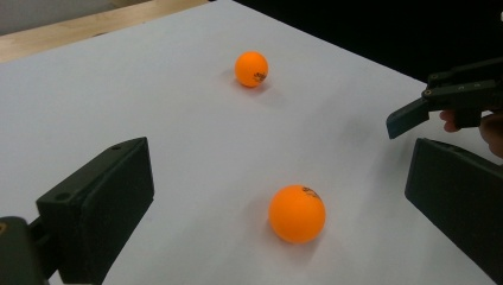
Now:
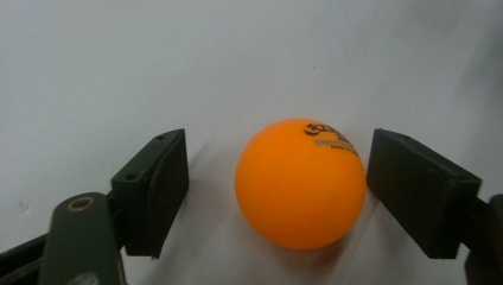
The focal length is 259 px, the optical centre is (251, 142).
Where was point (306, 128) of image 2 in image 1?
[303, 189]
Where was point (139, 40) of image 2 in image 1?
[202, 134]
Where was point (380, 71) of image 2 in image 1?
[331, 165]
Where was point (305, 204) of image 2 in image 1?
[303, 218]
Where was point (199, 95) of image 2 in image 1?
[239, 169]
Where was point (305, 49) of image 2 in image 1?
[293, 149]
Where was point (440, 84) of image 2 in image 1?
[360, 175]
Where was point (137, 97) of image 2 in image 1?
[204, 167]
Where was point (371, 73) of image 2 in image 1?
[327, 166]
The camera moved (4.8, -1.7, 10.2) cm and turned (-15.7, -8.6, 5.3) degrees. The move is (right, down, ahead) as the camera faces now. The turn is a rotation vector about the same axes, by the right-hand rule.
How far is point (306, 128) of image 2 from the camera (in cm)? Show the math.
Same point in image 1: (303, 189)
Lens distortion: small
Corrected for the turn = (303, 189) rotated by (15.7, 8.6, -5.3) degrees = (345, 111)
Disparity in x = 345 - 306 = 39 px
Pixels from centre = 345 - 251 = 94 px
Depth = (focal length × move right - pixels from centre × move ahead) / disparity = (259 × 4.8 - 94 × 10.2) / 39 = (1243.2 - 958.8) / 39 = 284.4 / 39 = 7.3 cm
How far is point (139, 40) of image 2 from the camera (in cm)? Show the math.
Same point in image 1: (202, 134)
Lens distortion: small
Corrected for the turn = (202, 134) rotated by (15.7, 8.6, -5.3) degrees = (236, 64)
Disparity in x = 236 - 139 = 97 px
Pixels from centre = 236 - 251 = -15 px
Depth = (focal length × move right - pixels from centre × move ahead) / disparity = (259 × 4.8 - (-15) × 10.2) / 97 = (1243.2 - (-153)) / 97 = 1396.2 / 97 = 14.4 cm
